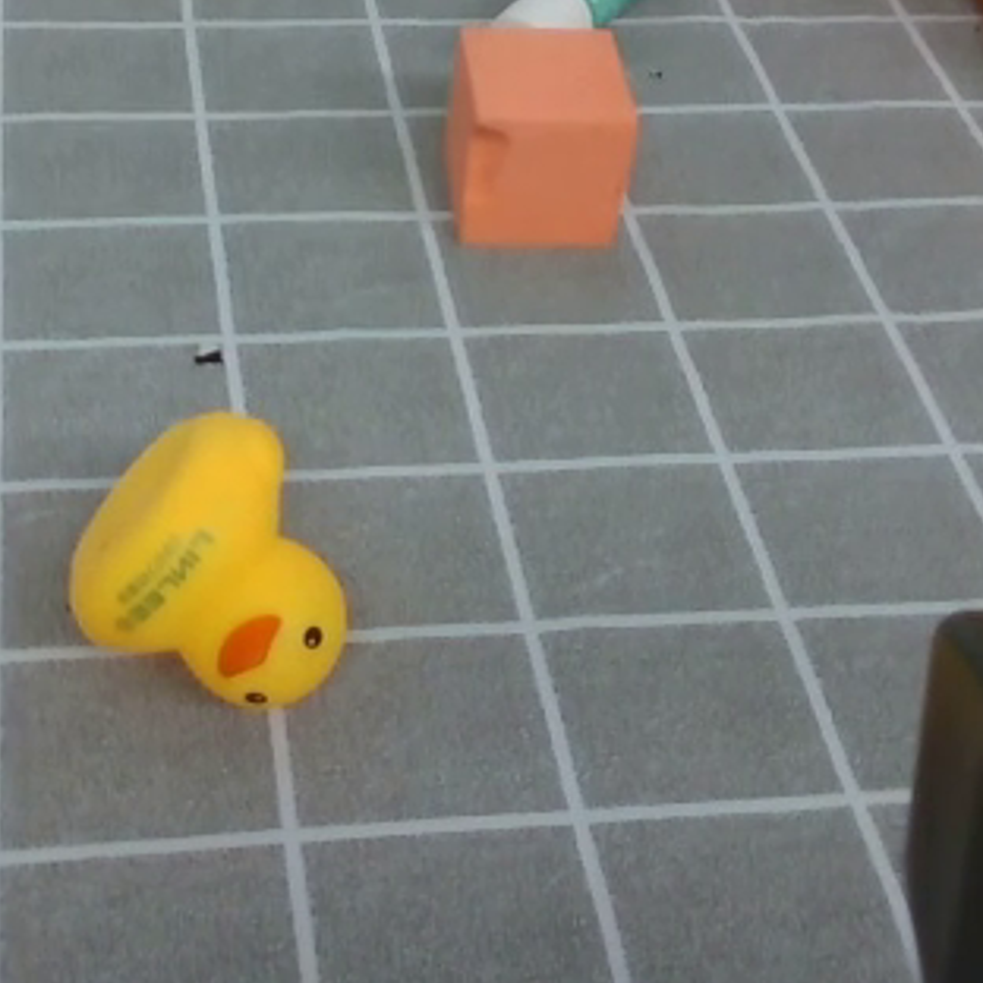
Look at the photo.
<question>Find the depth of the small orange cube. Give it in centimetres.</question>
<answer>42</answer>
<question>Could a parallel gripper set to 2 cm close around the small orange cube?</question>
<answer>No.</answer>
